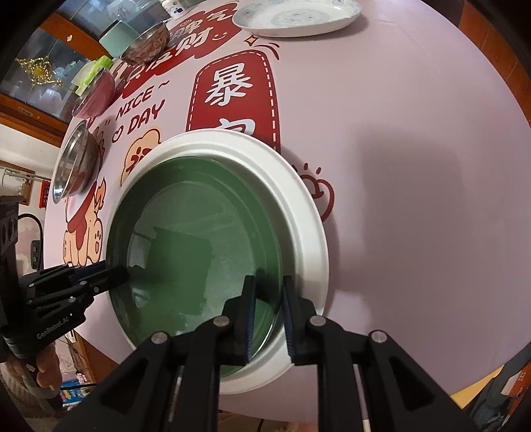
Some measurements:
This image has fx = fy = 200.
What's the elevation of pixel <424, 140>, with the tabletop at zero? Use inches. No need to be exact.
0 inches
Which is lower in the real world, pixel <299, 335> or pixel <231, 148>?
pixel <231, 148>
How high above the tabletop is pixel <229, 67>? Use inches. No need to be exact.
0 inches
